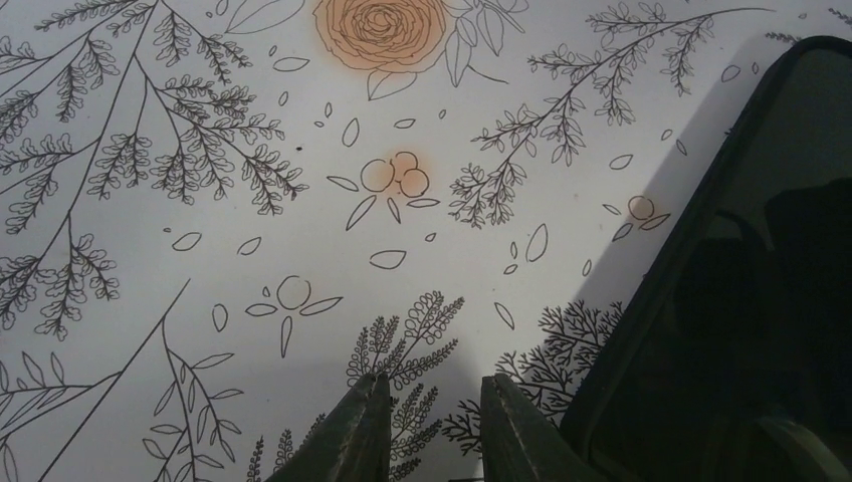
forward gap from fingertips along the approach axis to the phone (centimetres) = 0.6
the phone side-to-side offset relative to the gripper (centimetres; use signs: + is right) = 6.6
